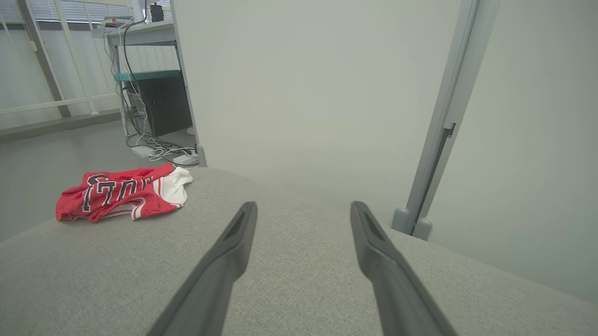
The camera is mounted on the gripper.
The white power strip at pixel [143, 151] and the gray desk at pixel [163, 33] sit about 91.8 centimeters from each other.
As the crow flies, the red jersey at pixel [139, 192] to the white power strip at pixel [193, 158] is 128.6 centimeters.
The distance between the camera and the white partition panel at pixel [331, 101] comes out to 67.7 centimeters.
